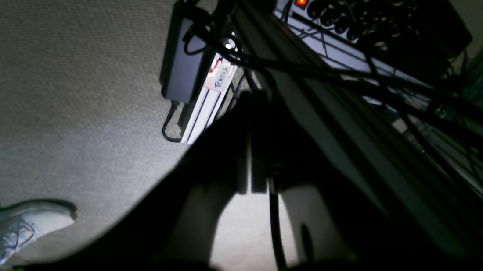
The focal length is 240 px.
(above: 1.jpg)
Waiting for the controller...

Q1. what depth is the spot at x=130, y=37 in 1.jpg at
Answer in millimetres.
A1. approximately 577 mm

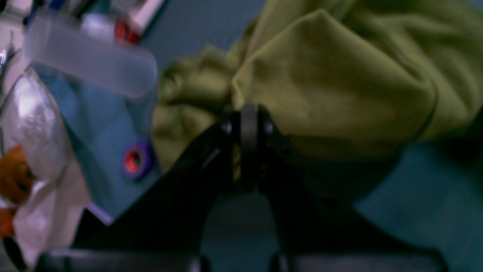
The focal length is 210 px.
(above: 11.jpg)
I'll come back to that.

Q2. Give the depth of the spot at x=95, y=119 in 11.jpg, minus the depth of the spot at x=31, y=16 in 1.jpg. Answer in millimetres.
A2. -163 mm

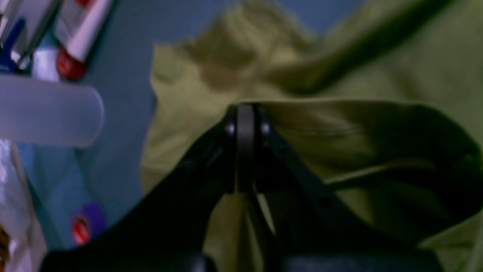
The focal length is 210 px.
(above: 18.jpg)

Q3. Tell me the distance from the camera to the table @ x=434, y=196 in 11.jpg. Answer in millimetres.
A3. approximately 187 mm

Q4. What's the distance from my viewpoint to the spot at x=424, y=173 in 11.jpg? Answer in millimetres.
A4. approximately 191 mm

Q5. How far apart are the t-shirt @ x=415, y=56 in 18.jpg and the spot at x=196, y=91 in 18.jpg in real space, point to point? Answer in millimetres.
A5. approximately 169 mm

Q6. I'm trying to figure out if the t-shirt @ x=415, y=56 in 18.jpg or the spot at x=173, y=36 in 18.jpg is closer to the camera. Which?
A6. the t-shirt @ x=415, y=56 in 18.jpg

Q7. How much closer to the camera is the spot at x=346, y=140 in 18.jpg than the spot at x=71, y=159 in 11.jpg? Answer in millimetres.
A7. 251 mm

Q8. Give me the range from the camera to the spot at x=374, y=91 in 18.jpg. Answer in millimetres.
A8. approximately 139 mm

